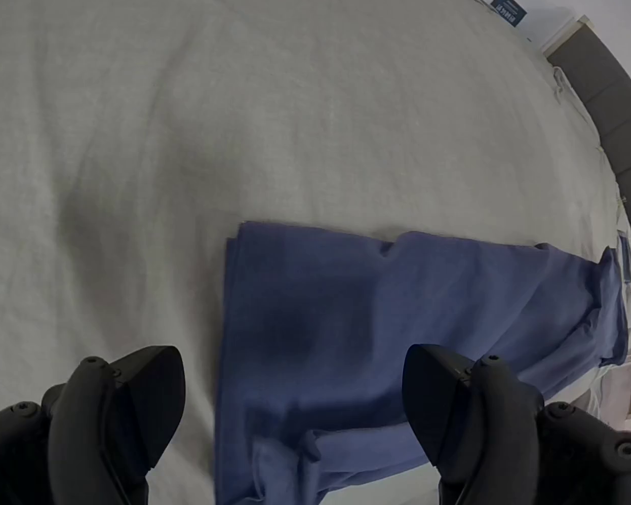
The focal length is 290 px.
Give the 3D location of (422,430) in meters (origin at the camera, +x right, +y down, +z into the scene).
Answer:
(0.039, 0.066, 0.089)

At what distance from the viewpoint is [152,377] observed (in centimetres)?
8.1

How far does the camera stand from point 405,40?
0.27 metres

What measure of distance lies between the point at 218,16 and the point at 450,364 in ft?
0.91

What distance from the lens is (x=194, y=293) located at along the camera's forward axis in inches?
5.02

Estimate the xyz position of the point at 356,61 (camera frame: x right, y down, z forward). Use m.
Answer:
(0.040, -0.171, 0.219)

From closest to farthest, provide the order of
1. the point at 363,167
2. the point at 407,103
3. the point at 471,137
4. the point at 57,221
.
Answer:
1. the point at 57,221
2. the point at 363,167
3. the point at 407,103
4. the point at 471,137

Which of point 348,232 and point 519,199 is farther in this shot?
point 519,199

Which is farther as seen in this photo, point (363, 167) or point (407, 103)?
point (407, 103)

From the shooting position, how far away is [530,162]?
32.4cm

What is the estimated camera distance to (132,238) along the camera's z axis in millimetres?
120

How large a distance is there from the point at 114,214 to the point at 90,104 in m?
0.08

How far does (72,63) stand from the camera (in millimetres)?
117

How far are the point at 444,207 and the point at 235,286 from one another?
0.17m

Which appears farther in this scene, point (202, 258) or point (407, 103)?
point (407, 103)

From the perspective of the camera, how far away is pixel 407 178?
0.20 metres

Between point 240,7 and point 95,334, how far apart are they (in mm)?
271

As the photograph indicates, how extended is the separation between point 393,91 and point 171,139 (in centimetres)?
19.4

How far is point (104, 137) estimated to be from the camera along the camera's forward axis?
12.2cm

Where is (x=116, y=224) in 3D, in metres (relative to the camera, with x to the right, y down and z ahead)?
(-0.097, -0.011, 0.118)

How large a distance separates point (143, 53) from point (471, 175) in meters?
0.29

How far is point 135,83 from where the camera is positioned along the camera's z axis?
5.31 inches

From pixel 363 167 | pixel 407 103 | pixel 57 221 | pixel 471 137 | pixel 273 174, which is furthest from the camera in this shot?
pixel 471 137
